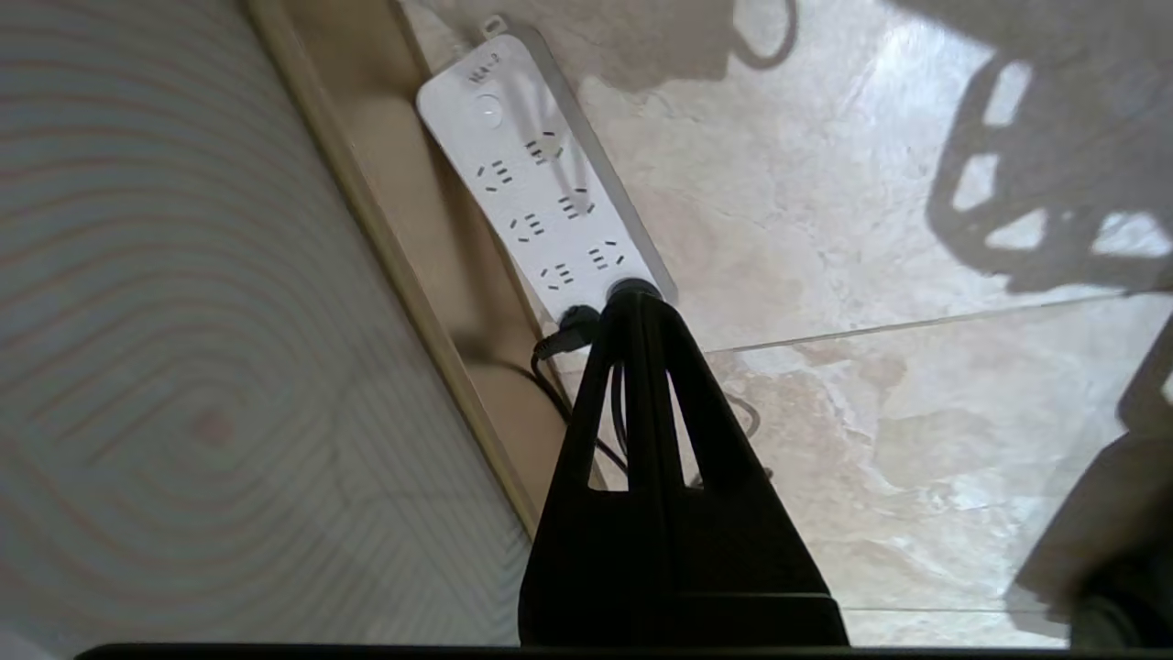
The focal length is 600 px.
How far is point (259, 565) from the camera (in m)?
0.270
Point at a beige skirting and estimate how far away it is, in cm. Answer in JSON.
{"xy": [403, 230], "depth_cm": 39.5}
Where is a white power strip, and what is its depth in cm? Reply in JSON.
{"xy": [540, 202], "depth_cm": 42.8}
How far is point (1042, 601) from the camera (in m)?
0.554
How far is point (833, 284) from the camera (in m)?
0.436
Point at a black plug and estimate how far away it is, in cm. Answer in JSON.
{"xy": [568, 327], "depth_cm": 47.2}
